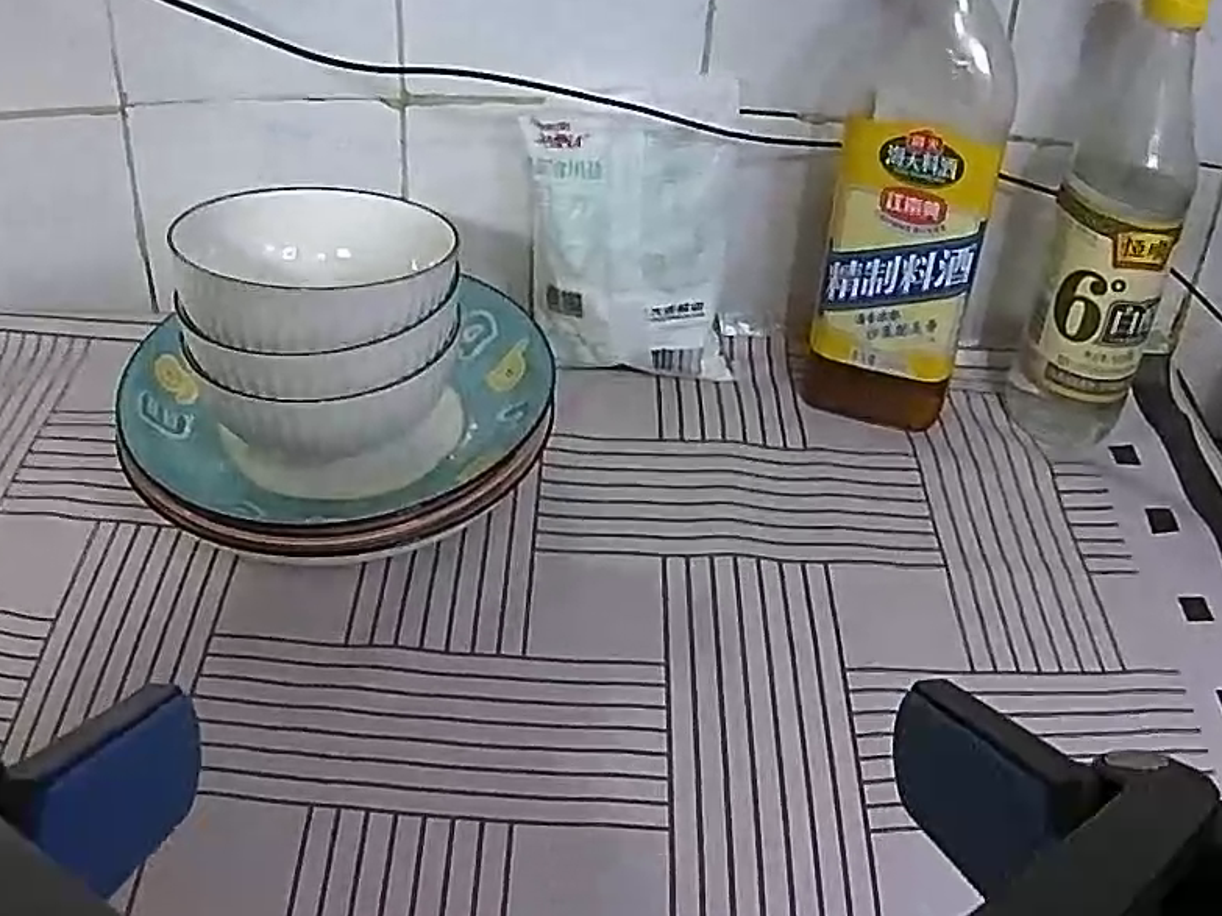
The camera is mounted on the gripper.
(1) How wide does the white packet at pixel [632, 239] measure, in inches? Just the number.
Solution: 3.6
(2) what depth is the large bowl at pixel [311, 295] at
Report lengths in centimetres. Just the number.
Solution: 42.6
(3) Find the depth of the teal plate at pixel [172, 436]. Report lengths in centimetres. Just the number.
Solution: 49.5
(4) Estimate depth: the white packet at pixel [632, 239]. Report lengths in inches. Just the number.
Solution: 21.4
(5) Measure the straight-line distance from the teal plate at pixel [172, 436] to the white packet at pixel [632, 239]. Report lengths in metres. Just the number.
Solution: 0.231
